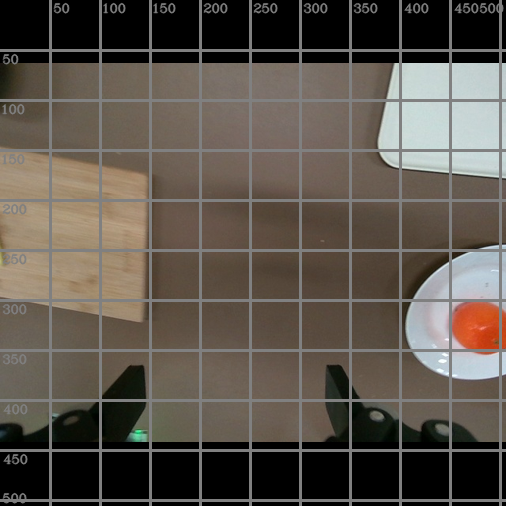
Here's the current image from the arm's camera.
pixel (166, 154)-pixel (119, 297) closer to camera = pixel (166, 154)
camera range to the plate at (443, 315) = 46.6 cm
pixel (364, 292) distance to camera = 46.8 cm
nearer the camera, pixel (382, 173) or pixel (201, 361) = pixel (382, 173)
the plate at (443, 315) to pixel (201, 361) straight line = 39.8 cm
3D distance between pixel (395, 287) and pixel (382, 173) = 17.3 cm
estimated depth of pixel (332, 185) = 41.5 cm
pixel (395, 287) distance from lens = 46.2 cm
